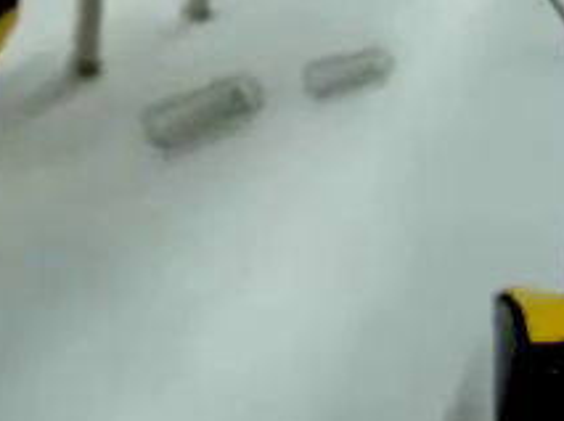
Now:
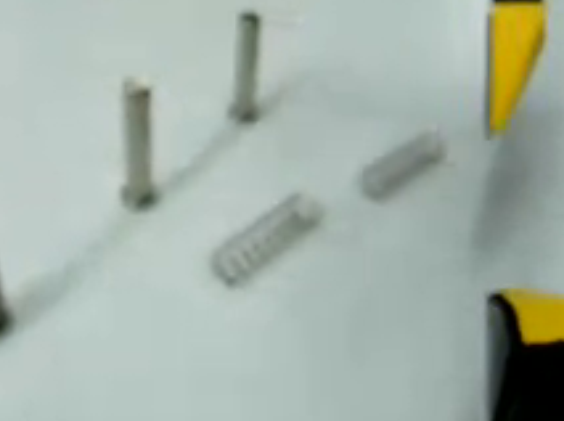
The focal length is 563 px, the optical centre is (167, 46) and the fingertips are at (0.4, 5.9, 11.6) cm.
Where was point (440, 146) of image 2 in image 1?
[388, 63]
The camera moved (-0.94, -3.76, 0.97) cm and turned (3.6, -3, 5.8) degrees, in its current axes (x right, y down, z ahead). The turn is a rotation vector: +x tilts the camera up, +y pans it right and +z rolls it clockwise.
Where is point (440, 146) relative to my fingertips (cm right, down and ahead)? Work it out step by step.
In image 1: (388, 63)
Lens distortion: too large to triangulate
Estimated depth ≈ 25.5 cm
Right of the camera ≈ 13.7 cm
Down from the camera ≈ 5.0 cm
Offset = (right, down, depth) − fingertips = (13.7, 5.0, 25.5) − (0.4, 5.9, 11.6) = (13.3, -0.9, 13.9) cm
Between the fingers? no
